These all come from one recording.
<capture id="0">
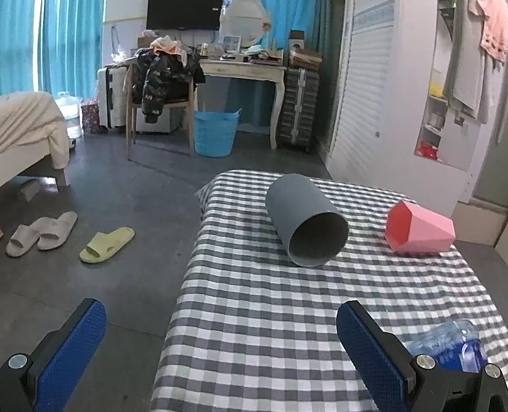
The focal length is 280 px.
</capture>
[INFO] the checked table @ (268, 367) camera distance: 19.1cm.
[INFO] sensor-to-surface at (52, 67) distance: 247.4cm.
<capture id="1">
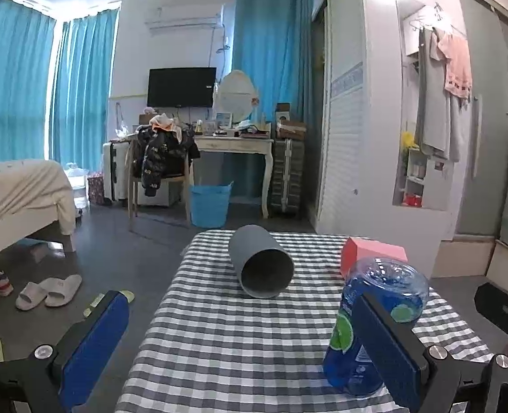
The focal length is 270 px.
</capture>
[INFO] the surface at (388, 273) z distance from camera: 18.1cm.
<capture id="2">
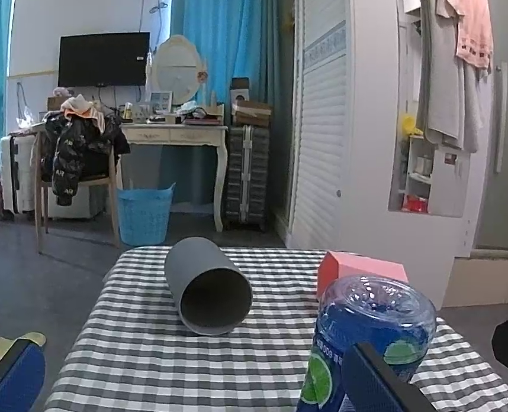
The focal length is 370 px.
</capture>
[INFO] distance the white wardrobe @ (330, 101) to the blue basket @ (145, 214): 117.6cm.
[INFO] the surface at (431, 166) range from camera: 141.1cm.
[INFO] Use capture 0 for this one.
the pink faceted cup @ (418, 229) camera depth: 32.1cm.
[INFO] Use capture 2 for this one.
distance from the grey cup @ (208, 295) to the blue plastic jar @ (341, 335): 22.7cm.
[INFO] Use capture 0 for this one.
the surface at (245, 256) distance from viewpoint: 30.6cm.
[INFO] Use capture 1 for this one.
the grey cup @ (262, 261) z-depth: 40.0cm.
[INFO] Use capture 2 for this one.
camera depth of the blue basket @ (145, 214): 200.4cm.
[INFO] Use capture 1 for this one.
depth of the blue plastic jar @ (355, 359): 17.6cm.
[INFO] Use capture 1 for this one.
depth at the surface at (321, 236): 57.1cm.
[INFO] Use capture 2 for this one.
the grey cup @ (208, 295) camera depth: 37.9cm.
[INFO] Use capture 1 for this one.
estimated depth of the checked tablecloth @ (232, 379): 20.5cm.
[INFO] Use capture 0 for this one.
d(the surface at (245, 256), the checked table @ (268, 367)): 13.5cm.
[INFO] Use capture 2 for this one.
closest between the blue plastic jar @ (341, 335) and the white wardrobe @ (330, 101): The blue plastic jar.
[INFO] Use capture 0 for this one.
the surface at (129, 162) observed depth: 182.2cm.
